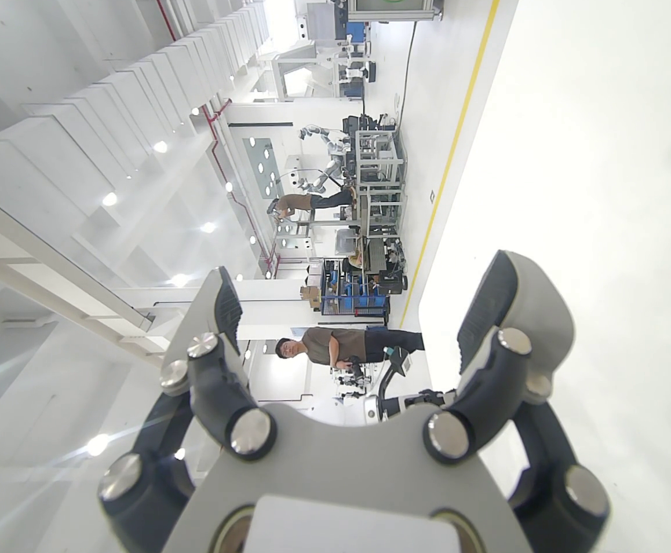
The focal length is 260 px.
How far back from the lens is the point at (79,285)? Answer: 2.917 m from the camera.
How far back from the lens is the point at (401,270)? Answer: 4.478 m from the camera.
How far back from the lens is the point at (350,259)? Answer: 4.841 m from the camera.
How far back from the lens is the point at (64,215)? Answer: 2.414 m from the camera.
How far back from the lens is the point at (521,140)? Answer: 0.350 m from the camera.
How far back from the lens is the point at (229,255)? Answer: 6.001 m from the camera.
